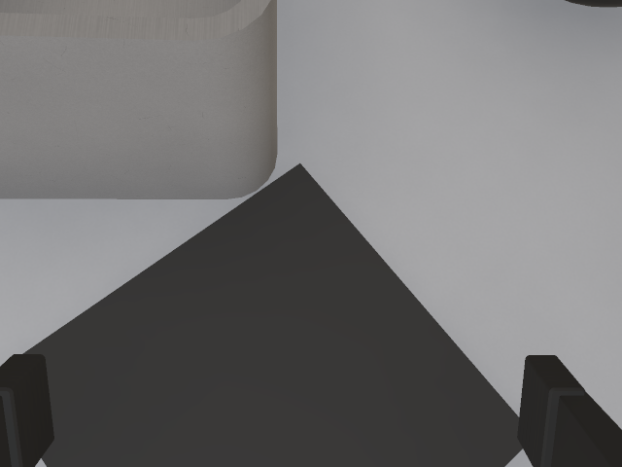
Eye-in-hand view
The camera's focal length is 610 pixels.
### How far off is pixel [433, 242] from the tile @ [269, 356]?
58 mm

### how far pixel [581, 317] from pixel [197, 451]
111 mm

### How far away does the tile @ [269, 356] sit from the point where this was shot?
162 mm

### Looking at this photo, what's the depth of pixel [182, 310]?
165 mm

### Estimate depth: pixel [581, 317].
173 mm

